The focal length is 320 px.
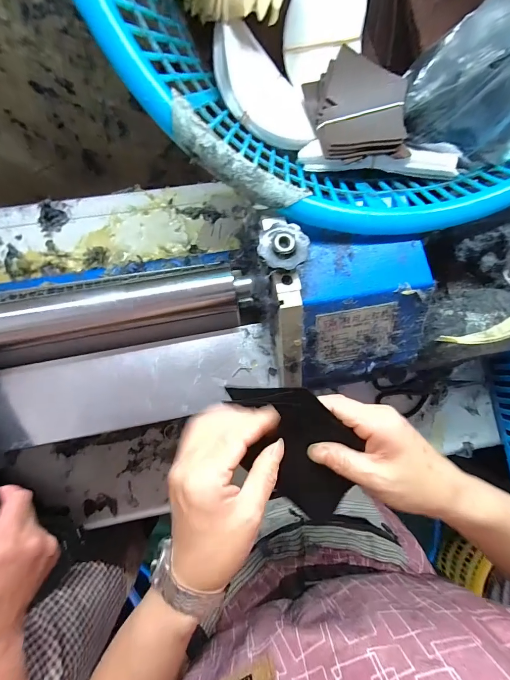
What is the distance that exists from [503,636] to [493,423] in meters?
0.412

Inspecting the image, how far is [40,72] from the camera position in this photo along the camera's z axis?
516 millimetres

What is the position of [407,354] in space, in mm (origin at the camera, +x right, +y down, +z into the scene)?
(165, 16, 346)

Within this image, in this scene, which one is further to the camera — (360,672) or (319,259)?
(319,259)

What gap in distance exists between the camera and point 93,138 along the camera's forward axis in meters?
0.659

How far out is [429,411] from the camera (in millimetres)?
521

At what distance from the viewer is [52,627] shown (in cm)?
44.5

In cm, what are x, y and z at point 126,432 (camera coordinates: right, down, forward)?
(-19.7, 14.2, 49.2)

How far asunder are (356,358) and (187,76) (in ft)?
1.008

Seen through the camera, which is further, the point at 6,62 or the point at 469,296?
the point at 6,62

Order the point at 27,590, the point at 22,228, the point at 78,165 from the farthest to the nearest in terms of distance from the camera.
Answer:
the point at 78,165 > the point at 22,228 > the point at 27,590

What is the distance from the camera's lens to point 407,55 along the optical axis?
1.066 feet

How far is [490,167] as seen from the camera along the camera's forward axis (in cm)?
32.9

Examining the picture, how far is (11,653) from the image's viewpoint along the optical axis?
0.830 ft

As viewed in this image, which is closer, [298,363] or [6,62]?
[298,363]

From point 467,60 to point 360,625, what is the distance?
0.437 meters

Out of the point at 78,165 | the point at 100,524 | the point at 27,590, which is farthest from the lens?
the point at 78,165

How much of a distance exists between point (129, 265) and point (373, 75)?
373 millimetres

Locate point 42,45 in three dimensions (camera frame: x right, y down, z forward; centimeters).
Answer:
(-32.3, -44.8, 48.6)

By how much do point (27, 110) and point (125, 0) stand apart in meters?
0.492

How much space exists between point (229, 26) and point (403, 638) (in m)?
0.500

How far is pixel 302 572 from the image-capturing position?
32.5 centimetres

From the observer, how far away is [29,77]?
1.705ft
